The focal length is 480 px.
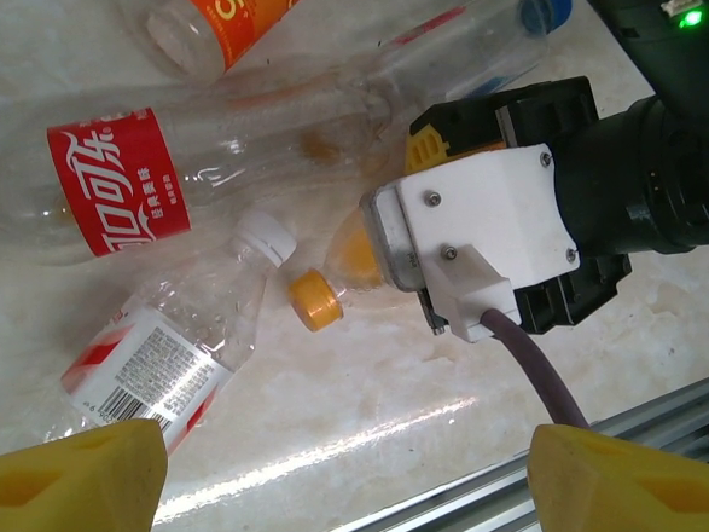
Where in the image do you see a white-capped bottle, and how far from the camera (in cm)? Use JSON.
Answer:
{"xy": [166, 345], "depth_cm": 20.2}

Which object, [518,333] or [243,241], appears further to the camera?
[243,241]

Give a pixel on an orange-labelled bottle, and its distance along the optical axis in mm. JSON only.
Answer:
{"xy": [231, 9], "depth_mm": 225}

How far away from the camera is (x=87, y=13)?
0.255 meters

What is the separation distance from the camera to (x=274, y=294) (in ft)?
0.924

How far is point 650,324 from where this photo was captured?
1.259 ft

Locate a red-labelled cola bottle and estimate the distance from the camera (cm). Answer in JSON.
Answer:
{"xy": [122, 181], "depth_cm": 20.1}

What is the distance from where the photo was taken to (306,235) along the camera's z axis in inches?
11.42

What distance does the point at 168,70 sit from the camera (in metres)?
0.268

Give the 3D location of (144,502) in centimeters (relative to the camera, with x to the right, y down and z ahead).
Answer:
(-3.8, 4.3, 8.4)

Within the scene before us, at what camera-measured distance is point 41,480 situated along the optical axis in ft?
0.226

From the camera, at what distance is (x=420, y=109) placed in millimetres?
292

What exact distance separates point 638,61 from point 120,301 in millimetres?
248

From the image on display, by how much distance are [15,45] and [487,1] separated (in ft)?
0.953

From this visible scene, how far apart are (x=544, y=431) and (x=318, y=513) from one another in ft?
0.769

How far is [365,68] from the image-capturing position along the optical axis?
299mm

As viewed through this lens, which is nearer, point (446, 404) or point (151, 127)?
point (151, 127)

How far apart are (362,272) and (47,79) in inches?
7.77

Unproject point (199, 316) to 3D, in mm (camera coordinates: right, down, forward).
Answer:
(-70, 23, 213)

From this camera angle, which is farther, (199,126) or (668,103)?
(199,126)
